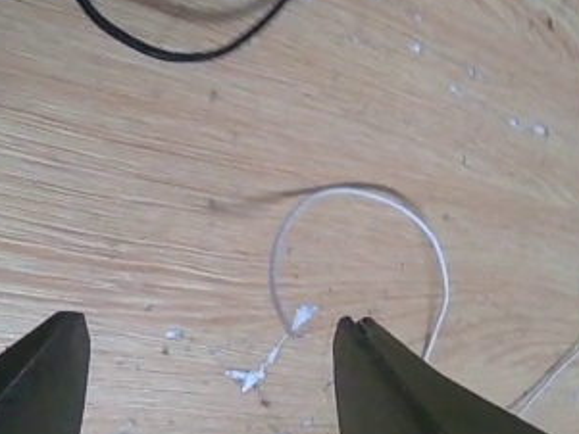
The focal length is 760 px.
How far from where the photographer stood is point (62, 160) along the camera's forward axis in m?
0.203

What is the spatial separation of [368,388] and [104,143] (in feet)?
0.408

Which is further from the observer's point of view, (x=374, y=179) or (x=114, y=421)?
(x=374, y=179)

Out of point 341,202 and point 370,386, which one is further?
point 341,202

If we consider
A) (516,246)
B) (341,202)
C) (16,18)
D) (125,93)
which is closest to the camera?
(16,18)

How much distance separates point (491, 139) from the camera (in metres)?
0.300

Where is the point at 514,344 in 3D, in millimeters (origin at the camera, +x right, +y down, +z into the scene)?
(100, 58, 351)

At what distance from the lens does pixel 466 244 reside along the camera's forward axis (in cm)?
31.1

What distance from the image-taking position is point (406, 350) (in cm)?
12.3

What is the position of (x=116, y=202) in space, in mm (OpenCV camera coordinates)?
(-51, -4, 216)

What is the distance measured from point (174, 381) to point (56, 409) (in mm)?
134

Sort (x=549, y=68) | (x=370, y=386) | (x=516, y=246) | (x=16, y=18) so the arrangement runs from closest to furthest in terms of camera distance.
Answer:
(x=370, y=386), (x=16, y=18), (x=549, y=68), (x=516, y=246)

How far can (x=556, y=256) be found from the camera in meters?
0.348

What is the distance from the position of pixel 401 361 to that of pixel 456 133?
0.613 ft

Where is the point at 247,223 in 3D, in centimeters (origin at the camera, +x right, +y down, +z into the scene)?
(-1.4, 0.2, 24.6)

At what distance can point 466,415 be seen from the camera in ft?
0.308

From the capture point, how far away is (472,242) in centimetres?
31.2

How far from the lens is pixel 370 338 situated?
12.7cm

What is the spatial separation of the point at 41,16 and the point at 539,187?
0.717 ft

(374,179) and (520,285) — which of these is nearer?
(374,179)

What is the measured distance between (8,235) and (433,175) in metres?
0.158

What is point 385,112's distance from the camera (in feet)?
0.870

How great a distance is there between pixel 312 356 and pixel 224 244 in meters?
0.064
